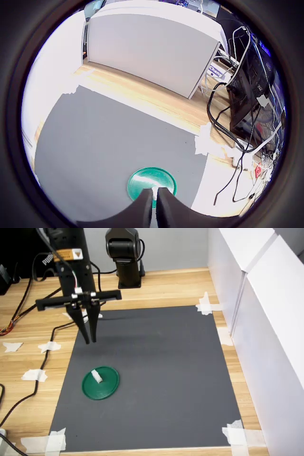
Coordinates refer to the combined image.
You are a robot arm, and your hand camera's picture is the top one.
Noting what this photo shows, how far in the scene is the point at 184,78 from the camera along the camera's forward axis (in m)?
0.289

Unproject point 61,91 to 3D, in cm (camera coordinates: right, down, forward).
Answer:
(-25.8, -7.3, 27.1)

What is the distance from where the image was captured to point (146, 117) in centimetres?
28.1

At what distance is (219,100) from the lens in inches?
14.29

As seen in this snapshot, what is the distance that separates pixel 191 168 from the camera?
0.779ft

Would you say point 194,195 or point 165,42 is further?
point 165,42

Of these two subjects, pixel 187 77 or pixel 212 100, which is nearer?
pixel 187 77

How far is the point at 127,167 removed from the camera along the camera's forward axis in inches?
8.57

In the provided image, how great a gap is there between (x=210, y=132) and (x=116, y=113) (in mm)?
216

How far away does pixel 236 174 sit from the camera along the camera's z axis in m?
0.237

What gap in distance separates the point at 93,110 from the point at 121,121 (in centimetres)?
7.1

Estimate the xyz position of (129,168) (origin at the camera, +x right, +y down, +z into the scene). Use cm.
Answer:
(-4.2, 8.9, 21.7)

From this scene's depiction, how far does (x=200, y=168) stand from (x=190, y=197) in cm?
6.9

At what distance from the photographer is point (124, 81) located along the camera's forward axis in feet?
1.062

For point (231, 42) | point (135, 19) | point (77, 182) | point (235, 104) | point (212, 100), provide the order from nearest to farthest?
point (77, 182) → point (135, 19) → point (231, 42) → point (235, 104) → point (212, 100)

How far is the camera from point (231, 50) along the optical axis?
25.4 cm

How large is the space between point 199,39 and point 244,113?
0.204 metres
